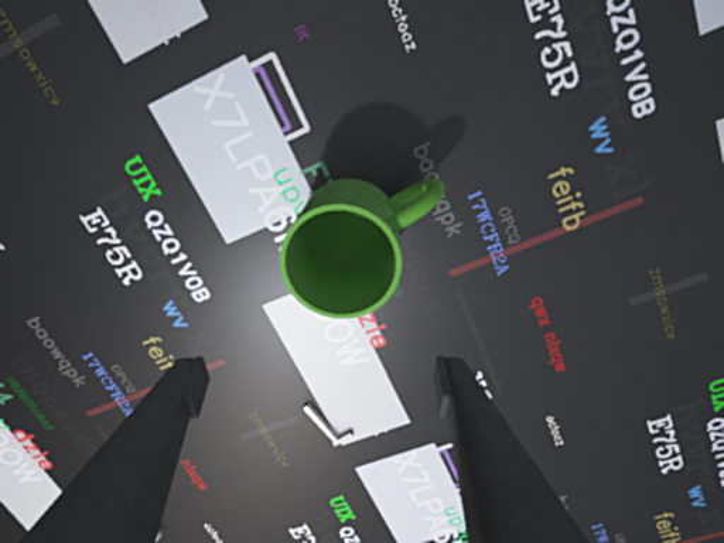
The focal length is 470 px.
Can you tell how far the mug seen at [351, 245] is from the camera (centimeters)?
33.9 centimeters
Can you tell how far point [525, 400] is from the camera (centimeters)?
38.5 centimeters
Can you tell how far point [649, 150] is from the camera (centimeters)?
31.1 centimeters
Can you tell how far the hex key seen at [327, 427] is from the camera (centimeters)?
39.8 centimeters
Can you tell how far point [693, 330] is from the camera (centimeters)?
35.6 centimeters
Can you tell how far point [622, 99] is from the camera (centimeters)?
30.0 centimeters
